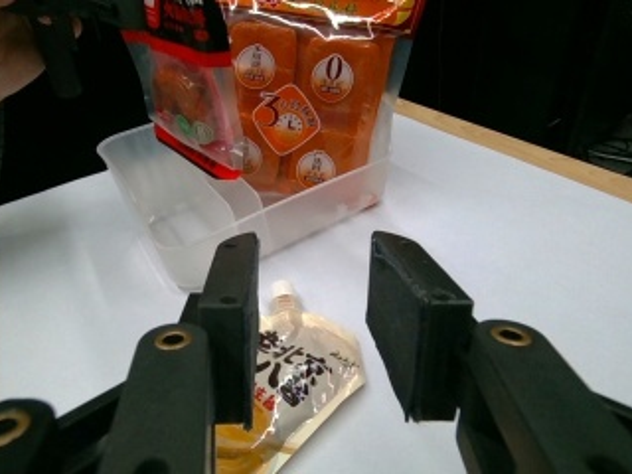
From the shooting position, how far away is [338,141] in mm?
385

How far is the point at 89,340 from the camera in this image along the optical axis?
11.83 inches

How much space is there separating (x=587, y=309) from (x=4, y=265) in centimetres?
47.8

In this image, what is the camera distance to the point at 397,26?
0.347 metres

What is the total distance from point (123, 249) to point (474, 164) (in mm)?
361

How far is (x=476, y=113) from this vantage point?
1608 millimetres

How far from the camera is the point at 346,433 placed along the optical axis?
0.238 m

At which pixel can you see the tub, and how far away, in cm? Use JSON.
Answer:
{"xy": [186, 222], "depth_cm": 41.3}

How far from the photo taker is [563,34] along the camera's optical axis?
4.549ft

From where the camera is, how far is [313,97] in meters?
0.372

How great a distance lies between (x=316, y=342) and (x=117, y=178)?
0.716ft

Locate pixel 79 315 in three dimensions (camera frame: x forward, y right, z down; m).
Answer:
(0.321, -0.185, 0.061)

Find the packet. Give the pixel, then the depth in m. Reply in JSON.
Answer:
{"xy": [188, 83], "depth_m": 0.277}

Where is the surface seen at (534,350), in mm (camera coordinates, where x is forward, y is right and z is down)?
(68, 33, 17)

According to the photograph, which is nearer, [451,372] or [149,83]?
[451,372]

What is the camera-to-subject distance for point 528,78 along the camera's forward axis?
1491 millimetres

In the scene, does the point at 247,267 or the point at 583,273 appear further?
the point at 583,273

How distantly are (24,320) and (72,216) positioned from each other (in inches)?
5.84

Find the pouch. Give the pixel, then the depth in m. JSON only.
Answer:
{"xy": [301, 382], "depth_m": 0.247}

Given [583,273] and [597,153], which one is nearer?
[583,273]
